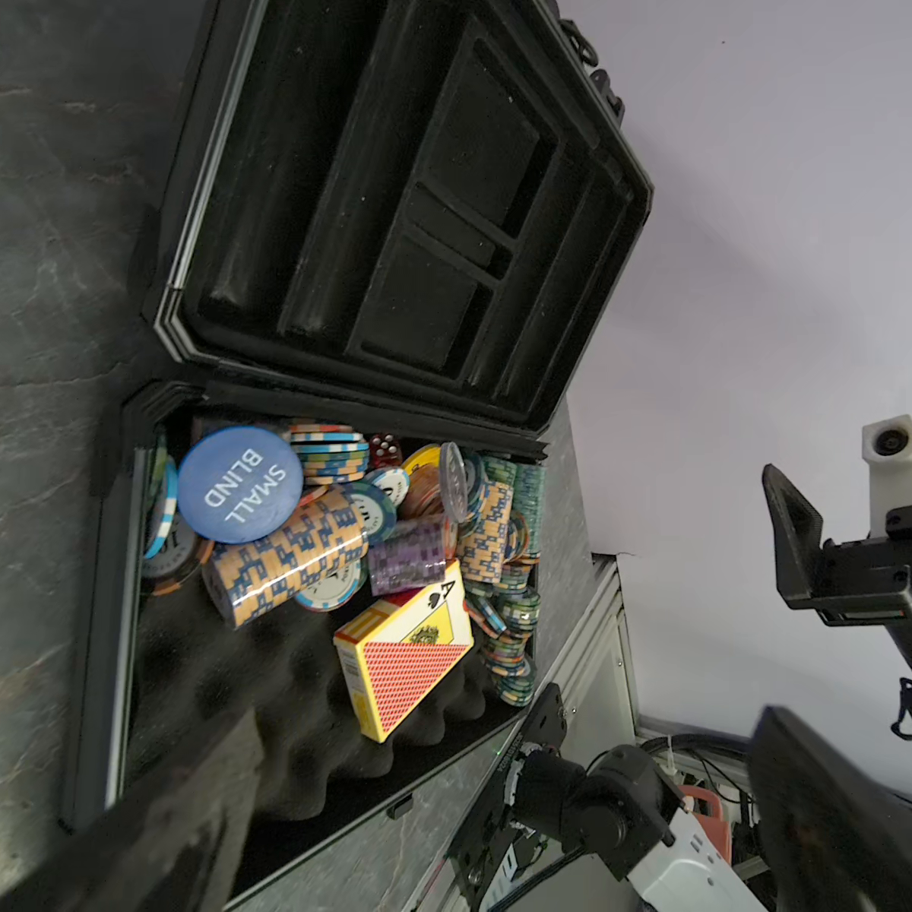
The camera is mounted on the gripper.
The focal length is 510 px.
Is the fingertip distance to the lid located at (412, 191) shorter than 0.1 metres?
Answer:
nope
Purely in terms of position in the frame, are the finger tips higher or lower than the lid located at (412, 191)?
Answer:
lower
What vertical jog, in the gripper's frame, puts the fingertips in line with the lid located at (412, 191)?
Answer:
up: 0.079 metres
